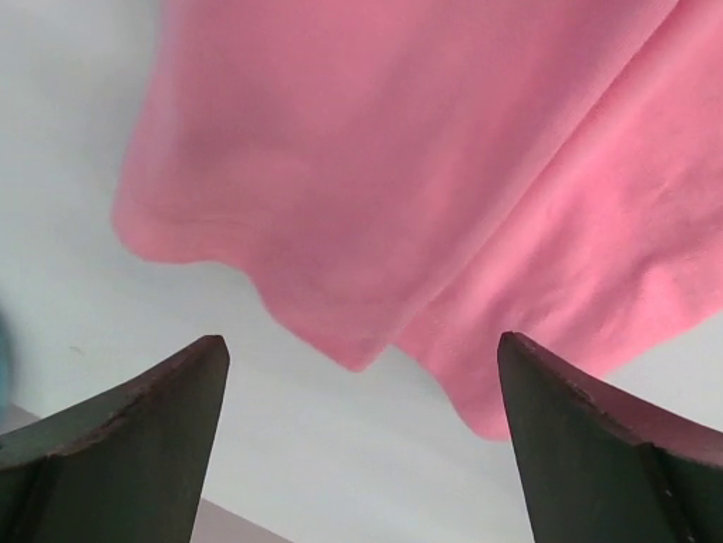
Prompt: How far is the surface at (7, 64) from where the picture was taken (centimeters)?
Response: 19.4 centimeters.

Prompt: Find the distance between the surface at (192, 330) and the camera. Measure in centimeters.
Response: 26.4 centimeters.

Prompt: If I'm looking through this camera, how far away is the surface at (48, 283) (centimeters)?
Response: 27.0 centimeters.

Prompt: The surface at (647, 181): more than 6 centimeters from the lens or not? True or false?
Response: True.

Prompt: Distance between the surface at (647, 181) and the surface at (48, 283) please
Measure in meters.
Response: 0.263 meters.

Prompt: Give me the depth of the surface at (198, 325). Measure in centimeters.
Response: 26.1 centimeters.

